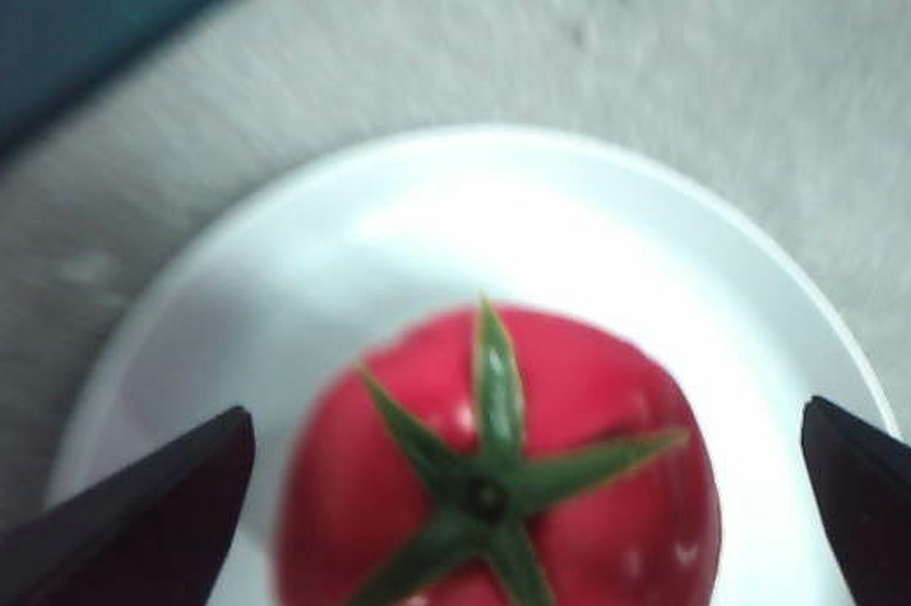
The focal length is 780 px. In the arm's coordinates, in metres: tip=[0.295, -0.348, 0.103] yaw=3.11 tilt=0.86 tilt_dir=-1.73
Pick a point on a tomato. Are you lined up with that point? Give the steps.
Tomato: pixel (501, 489)
Spot straight below the gripper: (533, 429)
Error right in the picture ≈ -0.006 m
Error up in the picture ≈ -0.009 m
Picture right, in the arm's axes = (cos(yaw), sin(yaw)) = (cos(3.11), sin(3.11)) = (-1.000, 0.032)
Picture up, in the arm's axes = (-sin(yaw), cos(yaw)) = (-0.032, -1.000)
Move = error right × picture right + error up × picture up = -0.006 × (-1.000, 0.032) + (-0.009) × (-0.032, -1.000) = (0.006, 0.009) m
Goal = tip + move = (0.295, -0.348) + (0.006, 0.009) = (0.301, -0.339) m
Distance to move = √(0.006² + 0.009²) = 0.011 m
Lined up (within 0.02 m)? 0.011 < 0.02, so yes
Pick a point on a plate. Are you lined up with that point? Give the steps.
Plate: pixel (388, 232)
Spot straight below the gripper: (533, 429)
Error right in the picture ≈ -0.029 m
Error up in the picture ≈ 0.063 m
Picture right, in the arm's axes = (cos(yaw), sin(yaw)) = (cos(3.11), sin(3.11)) = (-1.000, 0.032)
Picture up, in the arm's axes = (-sin(yaw), cos(yaw)) = (-0.032, -1.000)
Move = error right × picture right + error up × picture up = -0.029 × (-1.000, 0.032) + 0.063 × (-0.032, -1.000) = (0.027, -0.064) m
Goal = tip + move = (0.295, -0.348) + (0.027, -0.064) = (0.322, -0.412) m
Distance to move = √(0.027² + (-0.064)²) = 0.069 m
Lined up (within 0.02 m)? 0.069 ≥ 0.02, so no
